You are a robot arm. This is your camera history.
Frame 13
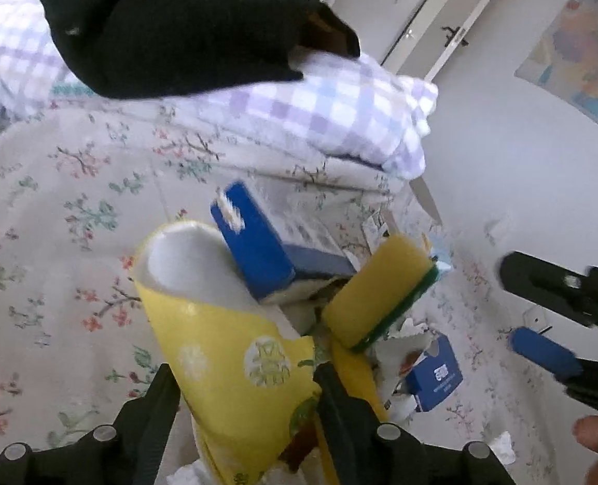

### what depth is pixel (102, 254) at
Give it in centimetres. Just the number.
17.5

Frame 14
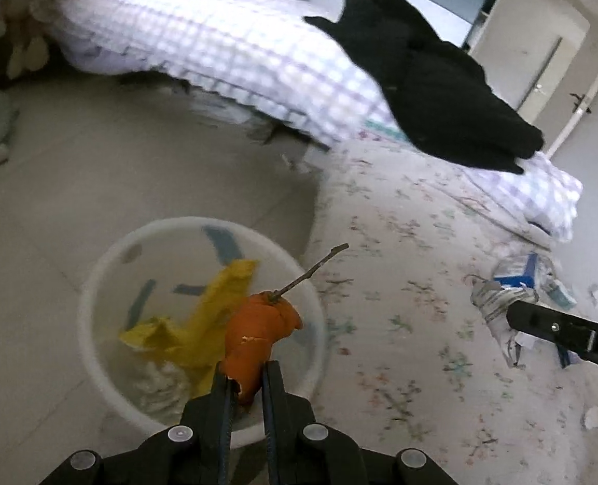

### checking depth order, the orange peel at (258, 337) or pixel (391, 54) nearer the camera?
orange peel at (258, 337)

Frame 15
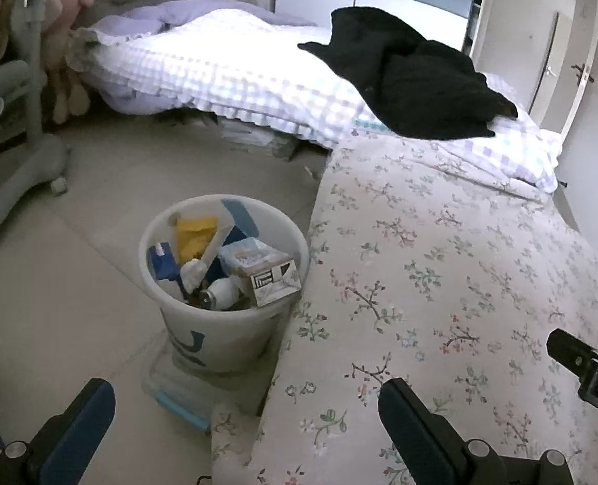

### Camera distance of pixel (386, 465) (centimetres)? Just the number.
18.1

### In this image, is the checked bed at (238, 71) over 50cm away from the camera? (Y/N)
Y

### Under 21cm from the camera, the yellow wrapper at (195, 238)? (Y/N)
N

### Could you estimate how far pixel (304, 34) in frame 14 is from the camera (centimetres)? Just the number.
53.6

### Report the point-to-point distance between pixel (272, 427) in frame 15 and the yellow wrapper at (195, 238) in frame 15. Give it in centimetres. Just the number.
25.9

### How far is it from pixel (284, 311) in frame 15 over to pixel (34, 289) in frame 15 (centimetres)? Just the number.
66.4

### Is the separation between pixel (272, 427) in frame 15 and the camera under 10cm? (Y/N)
N

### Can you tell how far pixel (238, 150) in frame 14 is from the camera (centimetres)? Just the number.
89.4

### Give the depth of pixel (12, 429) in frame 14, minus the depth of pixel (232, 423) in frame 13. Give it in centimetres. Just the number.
18.6

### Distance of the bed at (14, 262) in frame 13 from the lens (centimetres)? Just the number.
13.7

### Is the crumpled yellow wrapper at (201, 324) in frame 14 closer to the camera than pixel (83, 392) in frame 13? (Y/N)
N

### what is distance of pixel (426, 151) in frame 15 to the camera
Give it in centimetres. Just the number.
52.4

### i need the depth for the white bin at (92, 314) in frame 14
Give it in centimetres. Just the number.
17.6

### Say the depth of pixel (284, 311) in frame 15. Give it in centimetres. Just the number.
30.3

